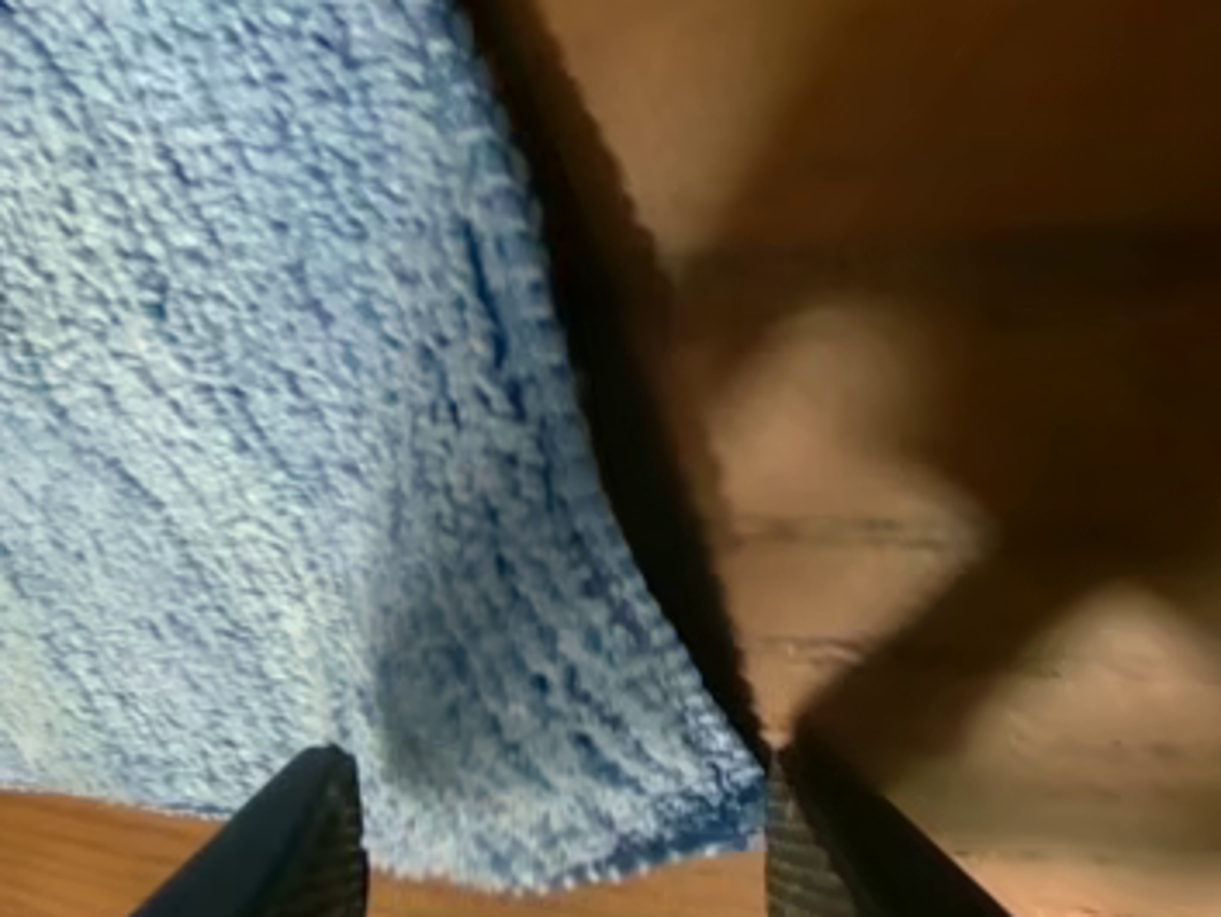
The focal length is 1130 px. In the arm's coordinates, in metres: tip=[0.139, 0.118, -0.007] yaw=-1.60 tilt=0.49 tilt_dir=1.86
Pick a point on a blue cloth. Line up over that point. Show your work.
Blue cloth: at (25, 444)
Going straight down, the gripper lands at: (587, 775)
Gap right in the image ≈ -0.069 m
Gap up in the image ≈ 0.012 m
Image right, in the arm's axes = (cos(yaw), sin(yaw)) = (cos(-1.60), sin(-1.60)) = (-0.029, -1.000)
Image up, in the arm's axes = (-sin(yaw), cos(yaw)) = (1.000, -0.029)
Move = gap right × image right + gap up × image up = -0.069 × (-0.029, -1.000) + 0.012 × (1.000, -0.029) = (0.014, 0.069) m
Goal = tip + move = (0.139, 0.118) + (0.014, 0.069) = (0.153, 0.187) m
Distance to move = √(0.014² + 0.069²) = 0.070 m
Lined up before the move (within 0.02 m)? 0.070 ≥ 0.02, so no
